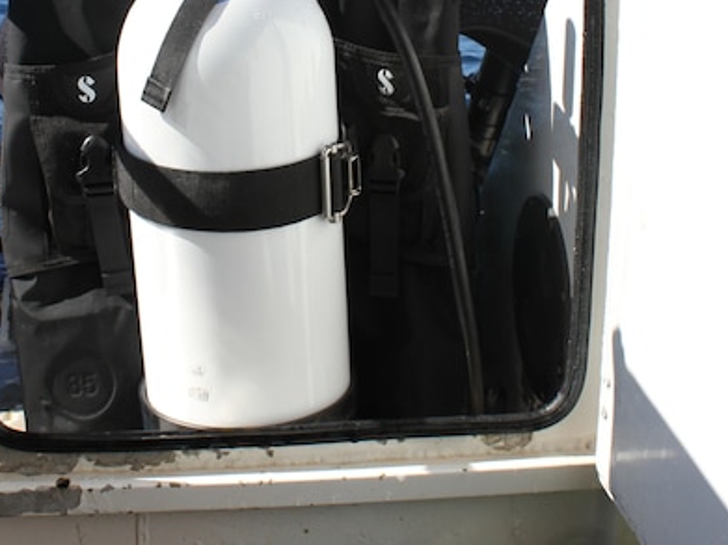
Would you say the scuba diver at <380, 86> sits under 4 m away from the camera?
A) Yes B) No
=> A)
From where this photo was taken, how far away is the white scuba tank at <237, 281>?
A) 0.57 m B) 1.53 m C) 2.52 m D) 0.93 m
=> B)
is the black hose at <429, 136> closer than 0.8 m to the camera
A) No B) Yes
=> A)
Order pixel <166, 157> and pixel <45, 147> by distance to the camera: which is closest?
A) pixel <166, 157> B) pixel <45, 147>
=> A)
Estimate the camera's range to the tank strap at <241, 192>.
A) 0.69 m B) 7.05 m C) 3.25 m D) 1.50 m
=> D)
